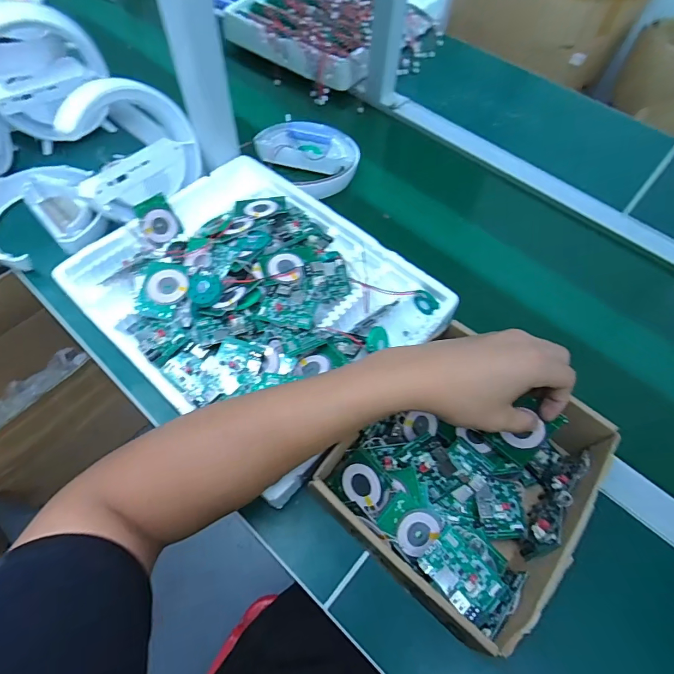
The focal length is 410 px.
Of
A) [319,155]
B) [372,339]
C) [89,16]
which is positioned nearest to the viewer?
[372,339]

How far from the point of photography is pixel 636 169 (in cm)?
64.8

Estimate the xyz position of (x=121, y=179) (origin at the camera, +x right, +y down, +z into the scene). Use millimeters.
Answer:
(-243, -178, 469)

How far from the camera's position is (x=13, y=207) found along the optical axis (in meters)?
0.53

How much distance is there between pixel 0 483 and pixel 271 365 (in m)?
0.78

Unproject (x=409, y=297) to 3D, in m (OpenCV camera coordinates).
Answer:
(0.079, -0.043, 0.452)

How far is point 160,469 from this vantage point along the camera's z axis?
298 mm

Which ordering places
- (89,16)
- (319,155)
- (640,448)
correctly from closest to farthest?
1. (319,155)
2. (640,448)
3. (89,16)

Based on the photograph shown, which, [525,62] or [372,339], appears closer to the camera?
[372,339]

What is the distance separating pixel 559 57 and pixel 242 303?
159.9 centimetres

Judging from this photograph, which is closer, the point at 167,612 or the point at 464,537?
the point at 464,537

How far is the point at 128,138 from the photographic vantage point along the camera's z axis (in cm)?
64.9

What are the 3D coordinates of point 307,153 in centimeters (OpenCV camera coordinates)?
(-4.2, -26.5, 59.9)

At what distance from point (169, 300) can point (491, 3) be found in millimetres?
1556

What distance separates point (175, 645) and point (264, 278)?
93.9 centimetres

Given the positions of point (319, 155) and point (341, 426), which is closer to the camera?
point (341, 426)

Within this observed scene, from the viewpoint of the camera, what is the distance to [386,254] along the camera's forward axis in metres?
0.46

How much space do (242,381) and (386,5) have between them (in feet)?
1.92

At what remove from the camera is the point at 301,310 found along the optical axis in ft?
1.37

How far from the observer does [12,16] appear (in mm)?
502

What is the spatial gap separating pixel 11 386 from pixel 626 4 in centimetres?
205.2

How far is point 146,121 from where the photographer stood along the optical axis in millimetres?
645

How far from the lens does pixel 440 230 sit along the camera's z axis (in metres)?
0.84
